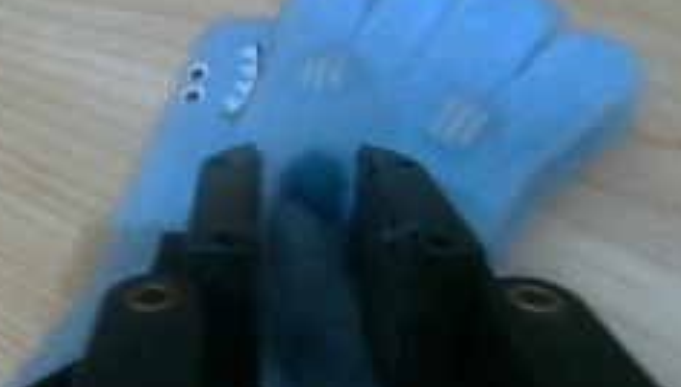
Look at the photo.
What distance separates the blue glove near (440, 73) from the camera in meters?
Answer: 0.119 m
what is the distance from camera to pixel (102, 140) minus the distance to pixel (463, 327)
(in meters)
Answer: 0.071 m
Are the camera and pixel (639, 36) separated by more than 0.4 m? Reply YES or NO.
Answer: NO
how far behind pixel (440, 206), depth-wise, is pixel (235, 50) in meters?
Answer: 0.043 m
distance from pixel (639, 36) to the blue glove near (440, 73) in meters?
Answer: 0.066 m
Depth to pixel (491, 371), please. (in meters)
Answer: 0.071 m
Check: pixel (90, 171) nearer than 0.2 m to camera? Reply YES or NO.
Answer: YES
